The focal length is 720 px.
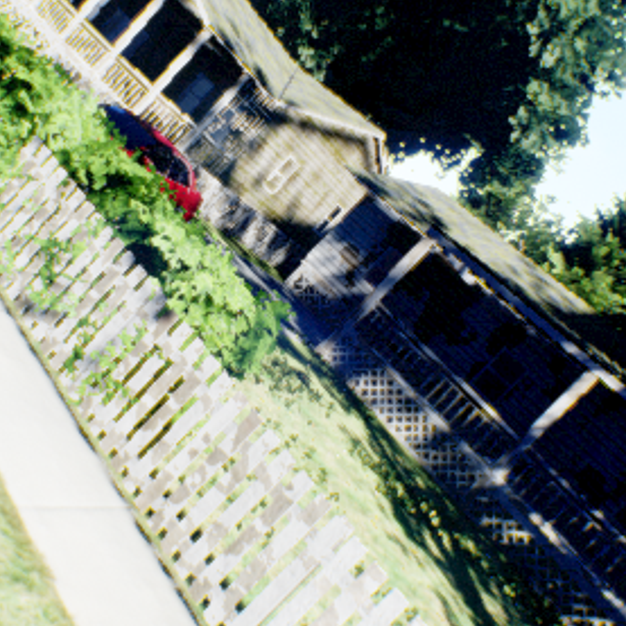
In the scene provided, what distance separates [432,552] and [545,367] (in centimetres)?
1125

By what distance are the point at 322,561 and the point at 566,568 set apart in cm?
1275

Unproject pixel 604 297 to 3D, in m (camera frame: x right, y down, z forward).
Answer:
(14.10, -1.00, 36.71)

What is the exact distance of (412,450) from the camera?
17.8 m

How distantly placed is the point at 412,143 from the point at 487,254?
51.0 m

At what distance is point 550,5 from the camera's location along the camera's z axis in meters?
44.5

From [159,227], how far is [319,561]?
286cm

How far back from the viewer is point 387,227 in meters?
24.9

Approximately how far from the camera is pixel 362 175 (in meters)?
24.8

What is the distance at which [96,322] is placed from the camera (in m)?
6.14

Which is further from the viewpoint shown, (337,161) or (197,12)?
(337,161)

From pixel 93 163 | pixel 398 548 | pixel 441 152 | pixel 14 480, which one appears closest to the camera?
pixel 14 480

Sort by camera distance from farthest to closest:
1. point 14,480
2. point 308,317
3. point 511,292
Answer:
point 308,317
point 511,292
point 14,480

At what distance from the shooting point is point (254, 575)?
513 centimetres

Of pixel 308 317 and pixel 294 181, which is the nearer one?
pixel 308 317

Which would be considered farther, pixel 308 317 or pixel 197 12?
pixel 308 317

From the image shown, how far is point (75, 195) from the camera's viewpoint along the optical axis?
6665 mm

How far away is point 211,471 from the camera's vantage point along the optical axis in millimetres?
5432

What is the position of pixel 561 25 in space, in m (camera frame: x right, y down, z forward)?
(15.47, -18.17, 45.11)

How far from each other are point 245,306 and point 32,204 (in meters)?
2.56

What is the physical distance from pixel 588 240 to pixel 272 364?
28.4 m

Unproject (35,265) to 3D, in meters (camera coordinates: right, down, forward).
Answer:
(-2.64, -0.47, 6.65)

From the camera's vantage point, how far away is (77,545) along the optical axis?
4.67 metres
